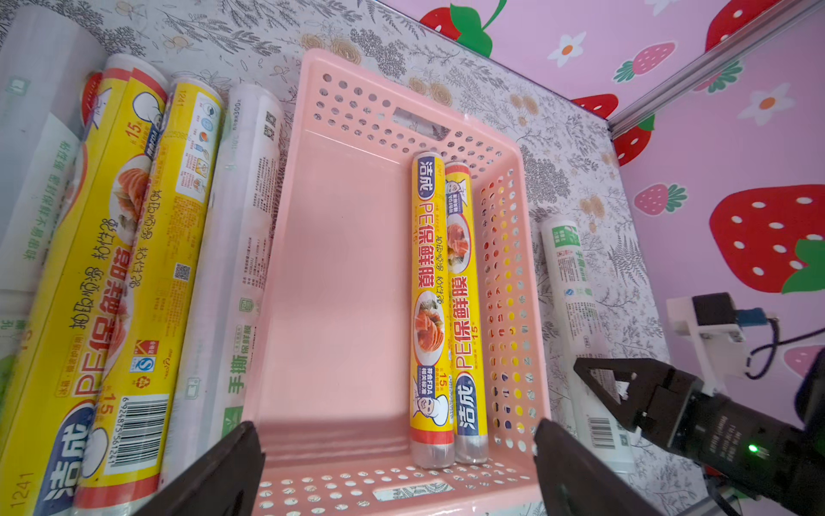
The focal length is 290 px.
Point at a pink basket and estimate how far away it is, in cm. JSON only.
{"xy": [328, 394], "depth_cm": 25.6}
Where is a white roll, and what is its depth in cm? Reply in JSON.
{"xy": [603, 436], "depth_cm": 34.0}
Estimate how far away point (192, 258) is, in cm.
21.7
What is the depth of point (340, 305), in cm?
28.0
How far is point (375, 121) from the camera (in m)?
0.306
